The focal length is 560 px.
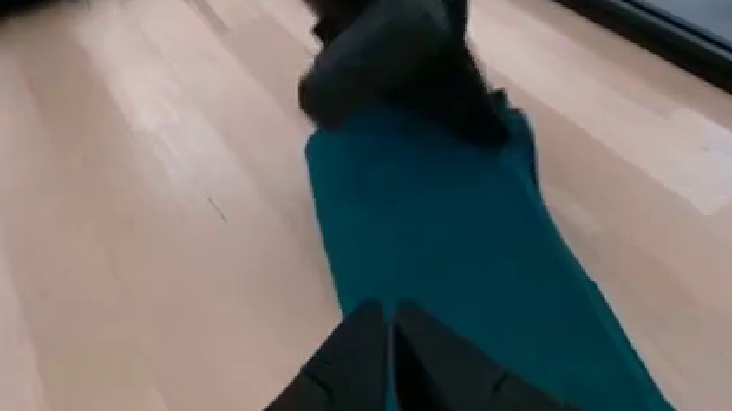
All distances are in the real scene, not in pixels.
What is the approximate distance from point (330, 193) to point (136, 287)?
11.4 centimetres

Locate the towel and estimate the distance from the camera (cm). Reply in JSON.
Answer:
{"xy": [462, 267], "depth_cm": 27.3}

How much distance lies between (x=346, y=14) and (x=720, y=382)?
0.227m

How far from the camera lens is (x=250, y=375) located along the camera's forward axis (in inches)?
9.95

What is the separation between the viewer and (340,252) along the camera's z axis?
0.951ft

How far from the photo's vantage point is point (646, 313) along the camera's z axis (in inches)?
10.59

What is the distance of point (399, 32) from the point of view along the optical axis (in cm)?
20.0

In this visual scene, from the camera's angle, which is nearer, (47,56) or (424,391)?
(424,391)

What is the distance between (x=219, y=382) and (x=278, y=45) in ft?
0.918

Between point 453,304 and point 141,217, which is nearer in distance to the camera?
point 453,304

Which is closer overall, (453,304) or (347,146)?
(453,304)

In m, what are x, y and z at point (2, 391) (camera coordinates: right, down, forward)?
(-0.170, 0.086, 0.250)

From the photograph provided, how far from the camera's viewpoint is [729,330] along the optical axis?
26.1 centimetres

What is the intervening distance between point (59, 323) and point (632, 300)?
282mm

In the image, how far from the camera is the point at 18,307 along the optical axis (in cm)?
28.2

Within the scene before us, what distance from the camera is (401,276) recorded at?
10.81 inches

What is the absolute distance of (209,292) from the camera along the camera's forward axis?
0.285 metres

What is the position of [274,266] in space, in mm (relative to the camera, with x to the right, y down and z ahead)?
(-48, 32, 295)
